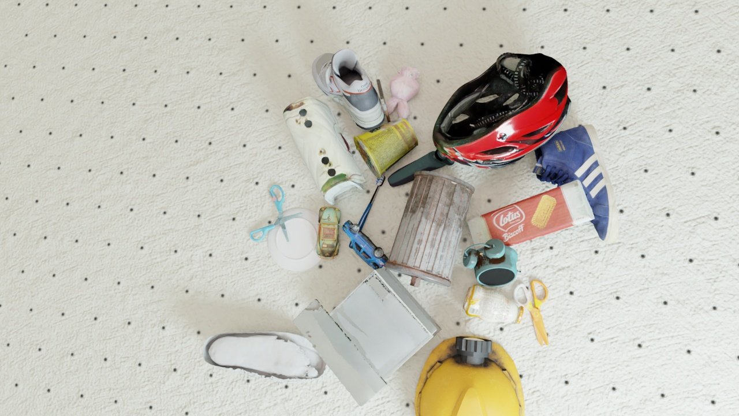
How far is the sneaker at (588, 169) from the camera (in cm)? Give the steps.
Edges: (574, 127), (608, 241)
Real size across the view ≈ 22.7 cm
Size in the image = √((608 − 574)² + (241 − 127)²) = 119 px
Focal length ≈ 530 px
Depth = focal length × real size / size in the image = 530 × 22.7 / 119 = 101.1 cm
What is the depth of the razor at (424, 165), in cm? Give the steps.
Edges: (387, 181), (445, 157)
Real size across the view ≈ 12.9 cm
Size in the image = √((445 − 387)² + (181 − 157)²) = 63 px
Depth = focal length × real size / size in the image = 530 × 12.9 / 63 = 108.5 cm
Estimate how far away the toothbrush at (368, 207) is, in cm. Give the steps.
Edges: (383, 175), (357, 231)
Real size across the view ≈ 12.8 cm
Size in the image = √((383 − 357)² + (231 − 175)²) = 62 px
Depth = focal length × real size / size in the image = 530 × 12.8 / 62 = 109.4 cm
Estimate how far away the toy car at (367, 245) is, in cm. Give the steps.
Edges: (342, 225), (384, 266)
Real size across the view ≈ 11.7 cm
Size in the image = √((384 − 342)² + (266 − 225)²) = 59 px
Depth = focal length × real size / size in the image = 530 × 11.7 / 59 = 105.1 cm
